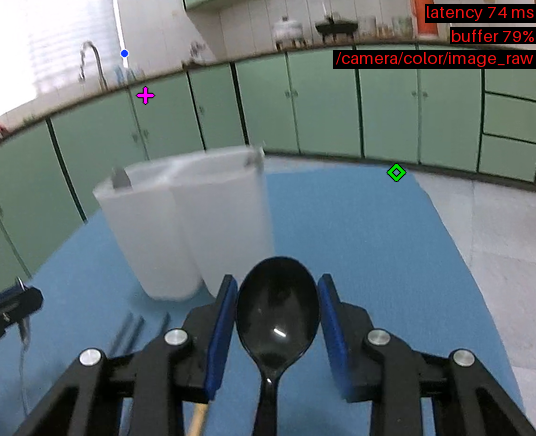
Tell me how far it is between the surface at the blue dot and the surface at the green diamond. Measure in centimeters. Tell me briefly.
About 214.9 centimetres, straight-line.

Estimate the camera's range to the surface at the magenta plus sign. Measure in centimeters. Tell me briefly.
144.1 centimetres, roughly.

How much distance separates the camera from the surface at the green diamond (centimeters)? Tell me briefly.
43.9 centimetres from the camera.

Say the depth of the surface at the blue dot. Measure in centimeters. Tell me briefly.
Roughly 172.0 centimetres.

